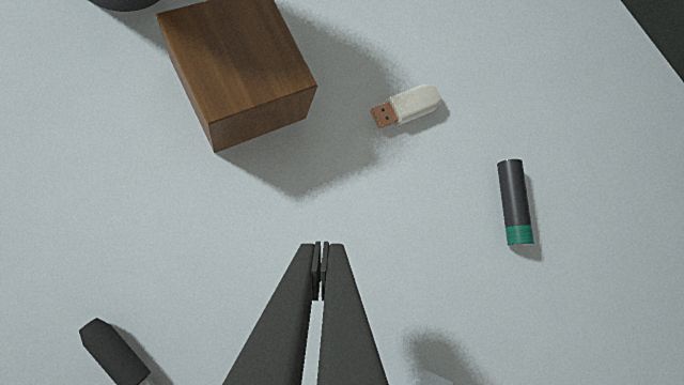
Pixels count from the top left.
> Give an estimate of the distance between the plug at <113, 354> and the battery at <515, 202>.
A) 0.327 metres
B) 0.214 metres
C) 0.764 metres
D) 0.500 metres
B
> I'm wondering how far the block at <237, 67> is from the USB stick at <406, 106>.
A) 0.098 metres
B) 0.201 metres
A
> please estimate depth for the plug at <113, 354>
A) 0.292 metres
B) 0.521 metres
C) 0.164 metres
C
